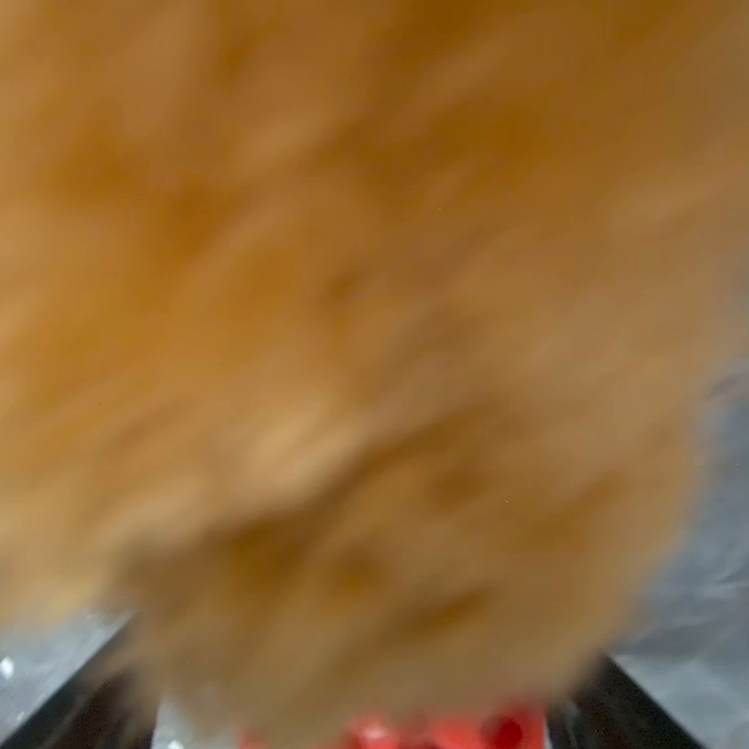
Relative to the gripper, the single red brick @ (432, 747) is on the right.
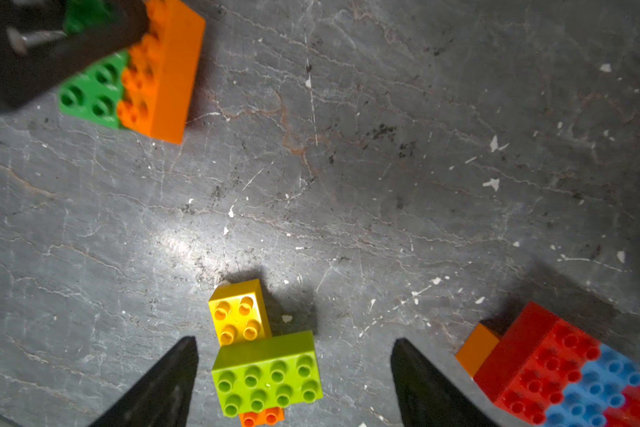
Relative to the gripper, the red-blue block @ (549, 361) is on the right.
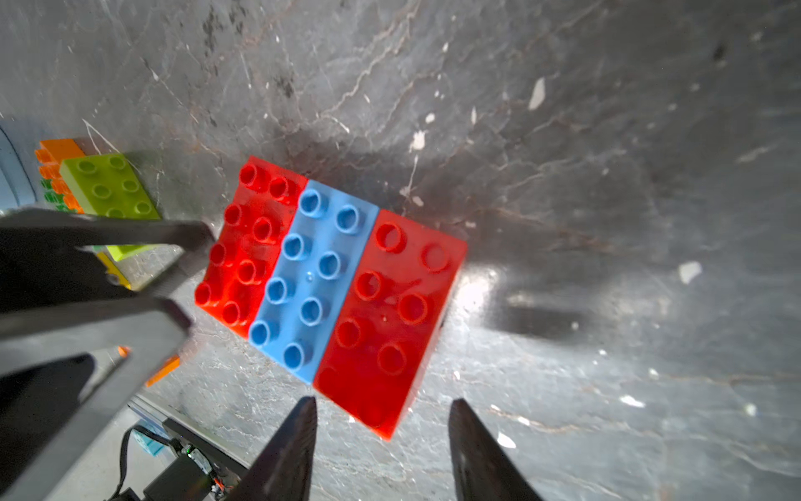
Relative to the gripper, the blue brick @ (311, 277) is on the left.
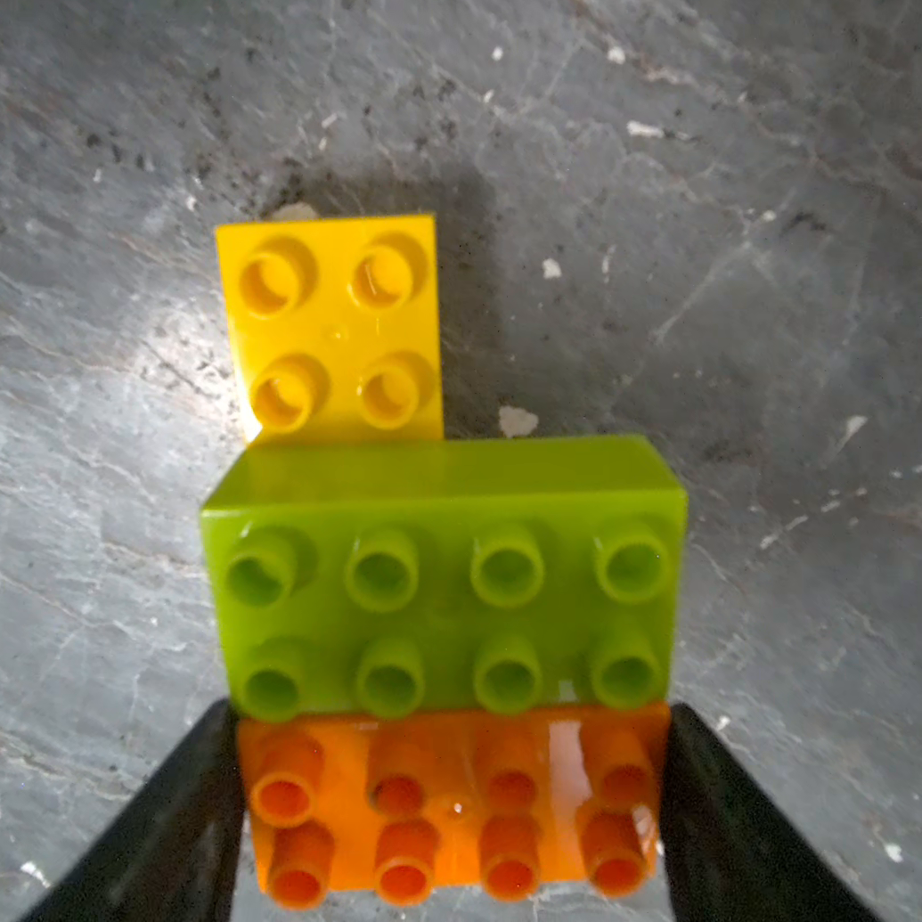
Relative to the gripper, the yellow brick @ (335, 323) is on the left.
